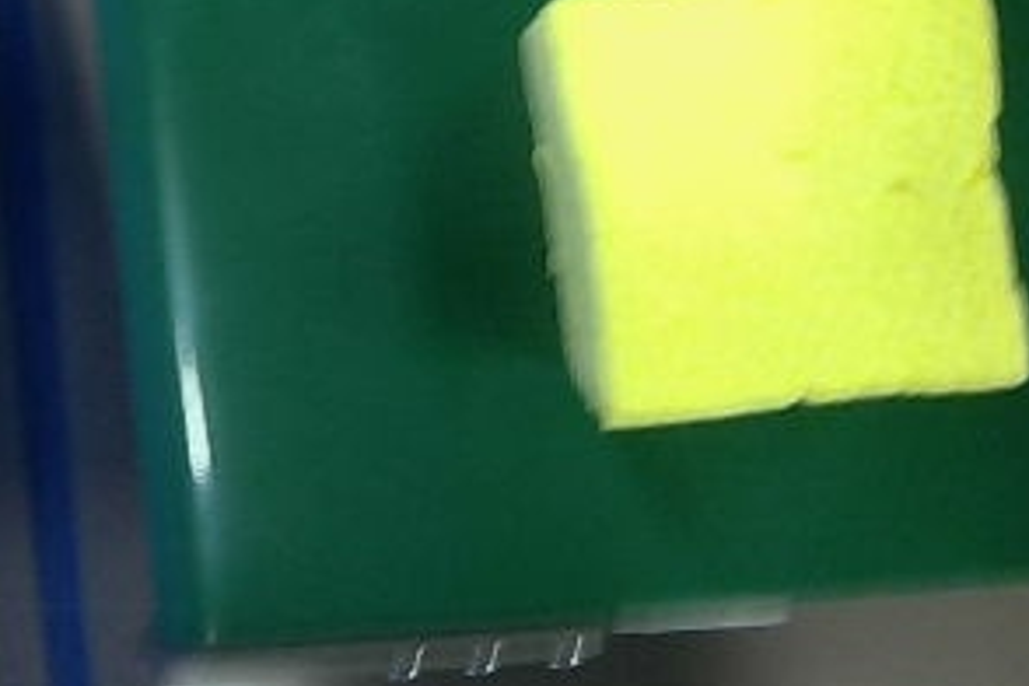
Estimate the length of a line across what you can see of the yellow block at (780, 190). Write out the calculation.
Physical size ≈ 7.3 cm
Endpoints: (543, 219), (998, 165)
Apparent size = √((998 − 543)² + (219 − 165)²) = 458 px
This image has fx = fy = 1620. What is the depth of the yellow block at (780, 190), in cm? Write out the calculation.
Distance = focal length × physical size ÷ apparent size = 1620 × 7.3 ÷ 458 = 25.8 cm
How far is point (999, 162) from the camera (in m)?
0.278
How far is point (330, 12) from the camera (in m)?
0.282
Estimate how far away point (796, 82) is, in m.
0.257
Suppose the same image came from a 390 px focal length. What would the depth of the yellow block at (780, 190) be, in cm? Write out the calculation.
Distance = focal length × physical size ÷ apparent size = 390 × 7.3 ÷ 458 = 6.2 cm
